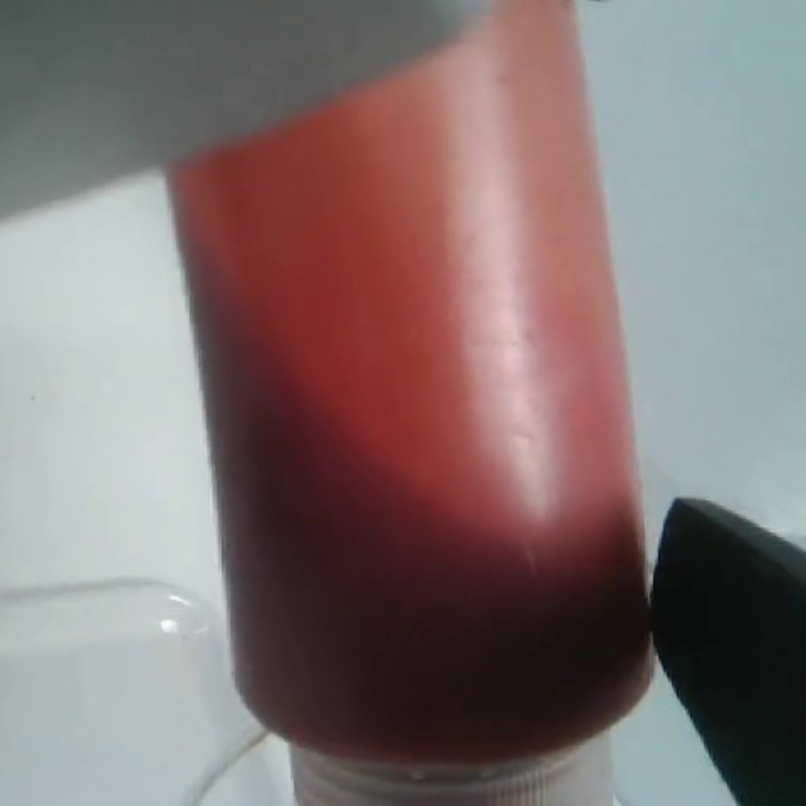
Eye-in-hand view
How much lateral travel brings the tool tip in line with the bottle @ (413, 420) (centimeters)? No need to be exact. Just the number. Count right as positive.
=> 1
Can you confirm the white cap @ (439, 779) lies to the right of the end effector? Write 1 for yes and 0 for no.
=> 1
